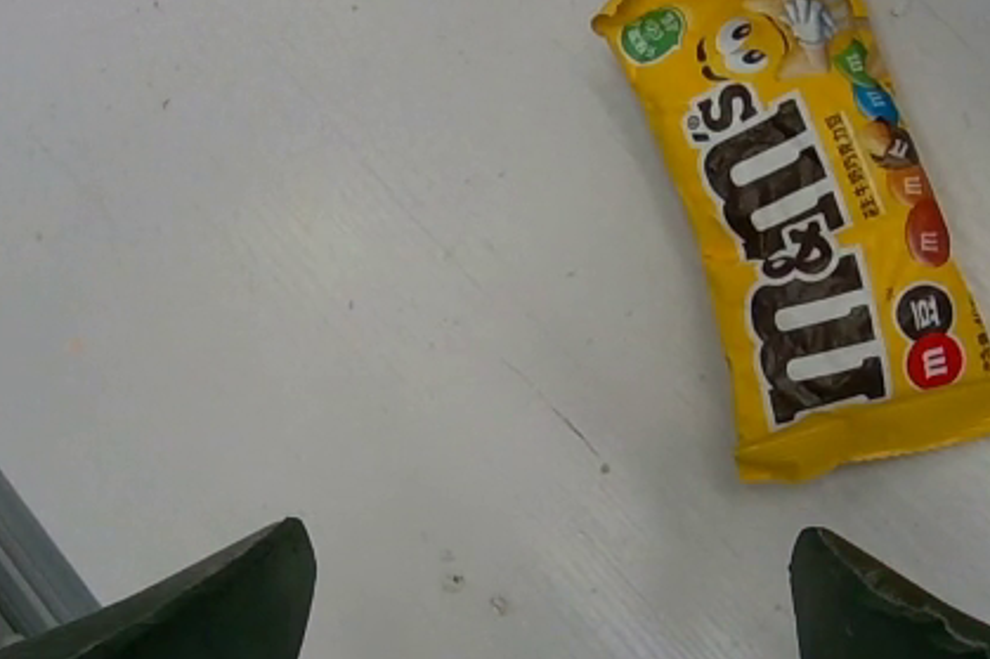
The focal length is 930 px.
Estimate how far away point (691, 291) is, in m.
0.235
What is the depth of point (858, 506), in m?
0.222
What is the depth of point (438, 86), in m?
0.258
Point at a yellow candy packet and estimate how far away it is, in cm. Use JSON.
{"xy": [858, 348], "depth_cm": 19.8}
